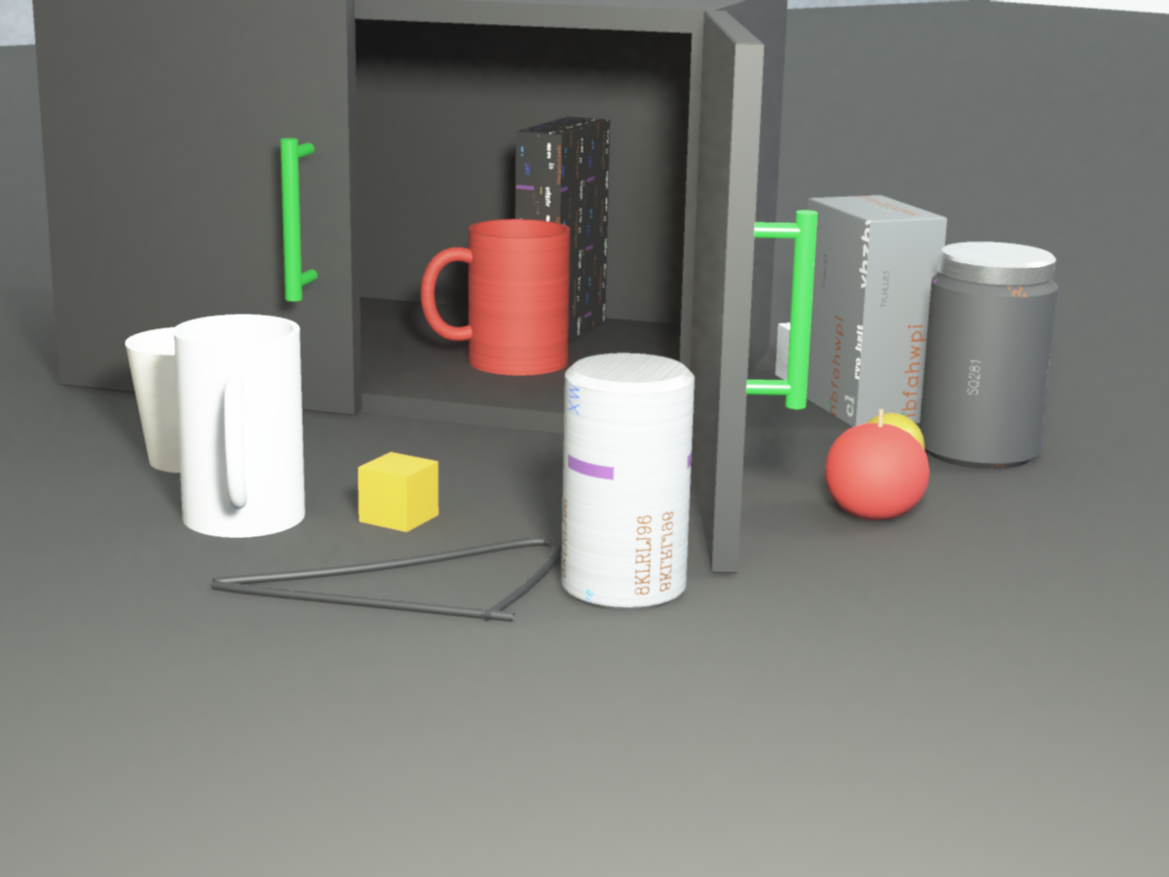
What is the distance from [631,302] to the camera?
4.750 ft

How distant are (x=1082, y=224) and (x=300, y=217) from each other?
43.67 inches

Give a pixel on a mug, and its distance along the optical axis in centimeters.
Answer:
[240,424], 94.3 centimeters

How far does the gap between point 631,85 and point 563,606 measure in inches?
24.06

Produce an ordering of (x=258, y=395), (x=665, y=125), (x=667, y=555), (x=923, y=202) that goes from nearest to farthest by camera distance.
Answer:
(x=667, y=555), (x=258, y=395), (x=665, y=125), (x=923, y=202)

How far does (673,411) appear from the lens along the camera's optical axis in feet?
2.881

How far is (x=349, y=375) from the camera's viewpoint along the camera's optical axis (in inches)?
47.68

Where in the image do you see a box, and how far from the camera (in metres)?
[573, 201], 1.340 metres

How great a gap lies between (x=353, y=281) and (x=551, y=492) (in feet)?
0.742

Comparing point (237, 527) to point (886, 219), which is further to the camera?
point (886, 219)

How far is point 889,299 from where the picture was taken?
119.8cm

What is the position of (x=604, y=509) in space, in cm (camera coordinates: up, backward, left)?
(-3.6, -88.7, -1.0)

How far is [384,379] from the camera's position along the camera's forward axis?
4.147ft

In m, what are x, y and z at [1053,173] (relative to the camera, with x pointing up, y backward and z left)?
(0.354, -2.348, -0.627)

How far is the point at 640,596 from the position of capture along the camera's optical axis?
2.954 feet

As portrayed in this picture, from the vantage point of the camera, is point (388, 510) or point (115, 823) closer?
point (115, 823)

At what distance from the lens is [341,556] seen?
971 mm

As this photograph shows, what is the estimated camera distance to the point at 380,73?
1450 mm

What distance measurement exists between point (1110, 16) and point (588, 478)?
4995 mm
